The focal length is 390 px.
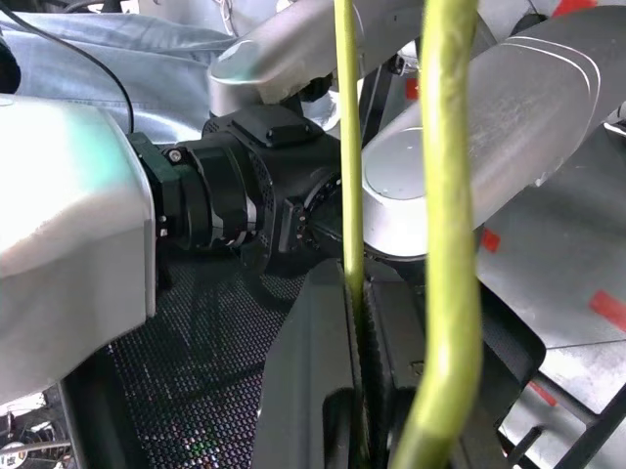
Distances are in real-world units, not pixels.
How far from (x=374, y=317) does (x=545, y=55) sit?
0.893ft

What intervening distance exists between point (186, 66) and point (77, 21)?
9.04 inches

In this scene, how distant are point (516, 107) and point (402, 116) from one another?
0.069 metres

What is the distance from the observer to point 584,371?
2.633 ft

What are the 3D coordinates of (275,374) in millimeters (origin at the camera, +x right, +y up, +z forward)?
(-6, -24, 65)

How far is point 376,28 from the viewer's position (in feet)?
1.228

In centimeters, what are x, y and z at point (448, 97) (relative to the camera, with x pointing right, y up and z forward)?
(1.9, 1.9, 5.2)

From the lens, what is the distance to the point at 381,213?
0.219m

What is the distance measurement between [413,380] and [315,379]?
0.016m

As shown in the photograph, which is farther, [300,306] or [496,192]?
[496,192]

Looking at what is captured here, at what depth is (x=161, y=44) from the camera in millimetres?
853

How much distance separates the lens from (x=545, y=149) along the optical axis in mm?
241

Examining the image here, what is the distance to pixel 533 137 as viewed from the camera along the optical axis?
0.232m

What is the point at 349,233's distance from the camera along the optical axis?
0.088 m

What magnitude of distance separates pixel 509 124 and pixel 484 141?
2.3cm

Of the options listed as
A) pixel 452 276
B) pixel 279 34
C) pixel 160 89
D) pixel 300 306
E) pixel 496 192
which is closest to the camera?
pixel 452 276

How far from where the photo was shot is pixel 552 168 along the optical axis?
26.0 cm

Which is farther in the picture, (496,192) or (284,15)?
(284,15)

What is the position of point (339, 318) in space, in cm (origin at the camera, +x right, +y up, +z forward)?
(0.6, -1.6, 7.2)

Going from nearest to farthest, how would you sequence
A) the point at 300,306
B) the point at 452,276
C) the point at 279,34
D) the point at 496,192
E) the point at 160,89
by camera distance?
1. the point at 452,276
2. the point at 300,306
3. the point at 496,192
4. the point at 279,34
5. the point at 160,89

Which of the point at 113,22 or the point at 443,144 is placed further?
the point at 113,22

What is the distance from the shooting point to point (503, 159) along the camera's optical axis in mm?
220

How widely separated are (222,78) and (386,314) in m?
0.307
